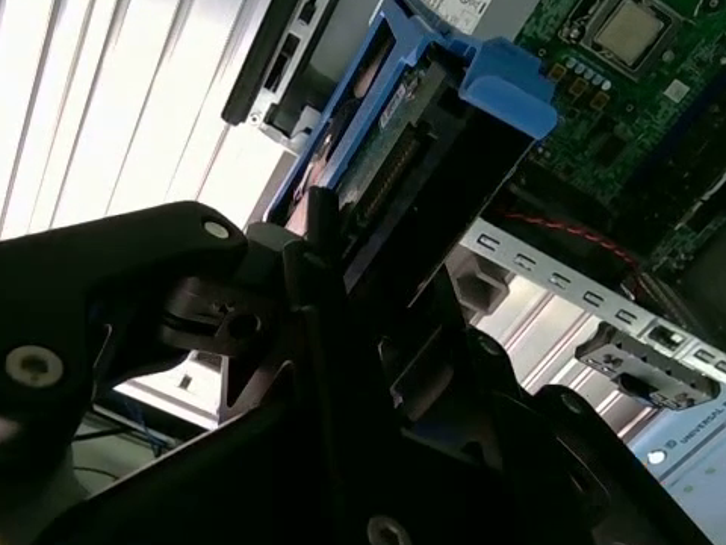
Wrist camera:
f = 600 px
estimated depth of the spot at pixel (682, 14) (meters): 0.40
estimated depth of the spot at pixel (422, 176) (meters): 0.13
estimated depth of the spot at pixel (421, 88) (meters): 0.14
estimated depth of the spot at pixel (657, 420) (meters): 0.54
estimated depth of the spot at pixel (148, 380) (meters): 0.57
